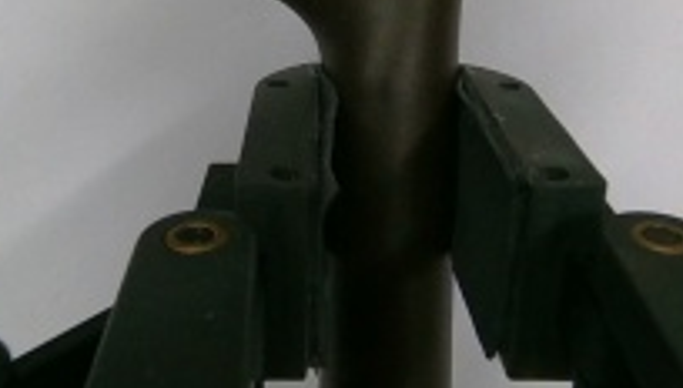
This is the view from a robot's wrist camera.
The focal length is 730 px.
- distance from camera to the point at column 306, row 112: 0.09 meters
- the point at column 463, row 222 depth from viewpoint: 0.10 meters
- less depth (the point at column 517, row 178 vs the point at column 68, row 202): The point at column 517, row 178
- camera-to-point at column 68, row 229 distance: 0.16 meters
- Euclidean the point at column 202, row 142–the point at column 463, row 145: 0.08 meters
